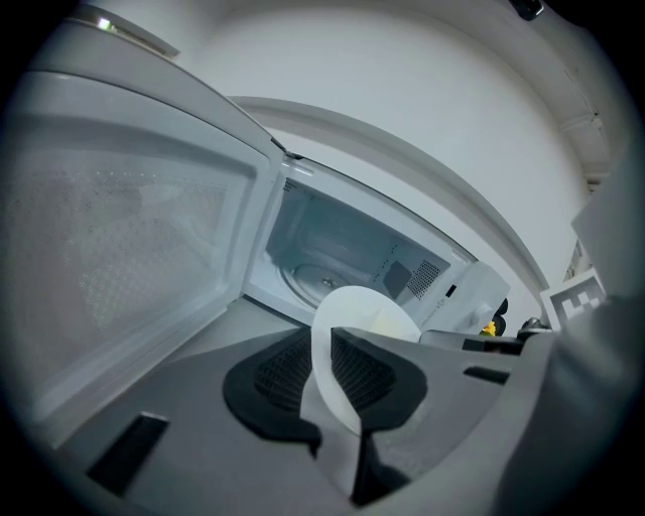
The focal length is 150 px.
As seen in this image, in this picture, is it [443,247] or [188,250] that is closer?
[188,250]

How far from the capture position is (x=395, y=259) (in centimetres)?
39.4

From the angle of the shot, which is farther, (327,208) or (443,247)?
(327,208)

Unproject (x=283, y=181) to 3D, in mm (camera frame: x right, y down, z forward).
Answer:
(-52, -102, 193)

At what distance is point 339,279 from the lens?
1.357 feet

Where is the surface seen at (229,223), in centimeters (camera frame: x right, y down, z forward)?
(-10.2, -3.6, 15.1)

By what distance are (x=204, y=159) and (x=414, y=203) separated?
3.459 ft

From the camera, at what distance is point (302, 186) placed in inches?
8.10

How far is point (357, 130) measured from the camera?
0.763 metres

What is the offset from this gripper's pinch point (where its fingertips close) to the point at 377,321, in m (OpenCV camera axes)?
(0.054, 0.020, 0.046)

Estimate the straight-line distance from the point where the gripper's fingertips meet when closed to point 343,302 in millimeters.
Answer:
43

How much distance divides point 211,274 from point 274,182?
141 millimetres

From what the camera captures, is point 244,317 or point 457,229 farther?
point 457,229

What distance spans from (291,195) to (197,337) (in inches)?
13.32

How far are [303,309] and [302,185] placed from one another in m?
0.195

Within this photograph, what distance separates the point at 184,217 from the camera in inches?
3.93

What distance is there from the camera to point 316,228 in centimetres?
47.7

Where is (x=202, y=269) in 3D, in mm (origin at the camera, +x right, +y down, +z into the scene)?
(-136, 15, 146)

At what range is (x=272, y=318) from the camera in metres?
0.254

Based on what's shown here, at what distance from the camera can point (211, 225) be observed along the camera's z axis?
0.132 m

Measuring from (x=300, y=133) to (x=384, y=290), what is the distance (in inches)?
42.69

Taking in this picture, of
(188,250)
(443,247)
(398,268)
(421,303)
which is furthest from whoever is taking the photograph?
(398,268)

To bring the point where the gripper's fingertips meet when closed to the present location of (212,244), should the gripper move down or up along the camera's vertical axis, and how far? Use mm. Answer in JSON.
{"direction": "up", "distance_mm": 66}

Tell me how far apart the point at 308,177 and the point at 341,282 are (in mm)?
284

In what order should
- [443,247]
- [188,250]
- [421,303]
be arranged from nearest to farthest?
[188,250] → [443,247] → [421,303]

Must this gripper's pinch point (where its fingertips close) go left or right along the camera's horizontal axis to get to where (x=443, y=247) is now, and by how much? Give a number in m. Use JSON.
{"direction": "right", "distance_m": 0.172}

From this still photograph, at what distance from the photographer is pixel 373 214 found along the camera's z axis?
19.0 centimetres
